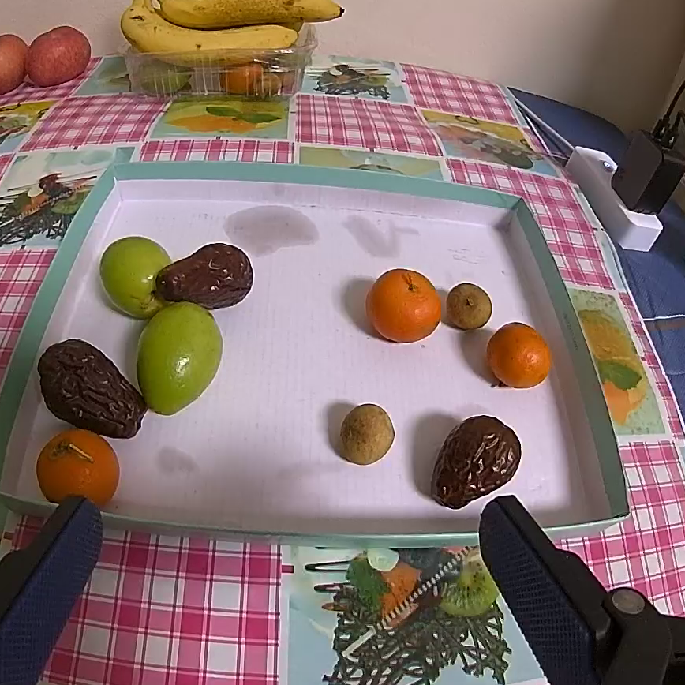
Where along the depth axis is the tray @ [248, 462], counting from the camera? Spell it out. Eight inches
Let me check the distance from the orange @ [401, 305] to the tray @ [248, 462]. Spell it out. Four inches
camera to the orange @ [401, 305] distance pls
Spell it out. Nine inches
